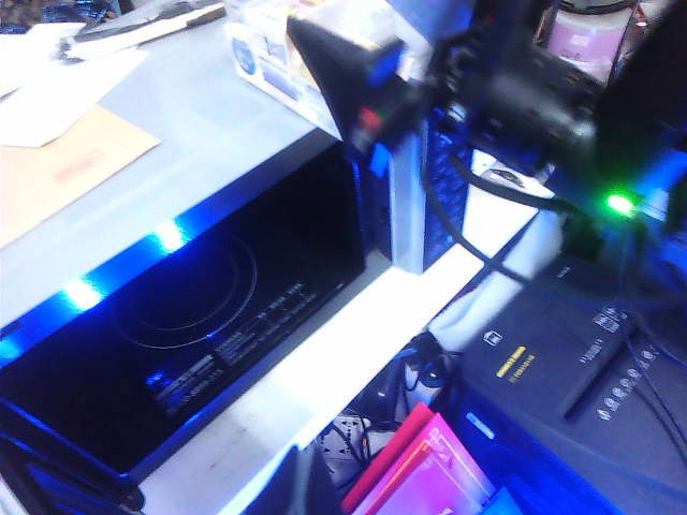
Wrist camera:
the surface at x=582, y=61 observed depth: 78.1 centimeters
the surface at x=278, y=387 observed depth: 50.6 centimeters
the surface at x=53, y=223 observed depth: 30.3 centimeters
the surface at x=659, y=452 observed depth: 65.0 centimeters
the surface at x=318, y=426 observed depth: 49.6 centimeters
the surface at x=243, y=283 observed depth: 54.0 centimeters
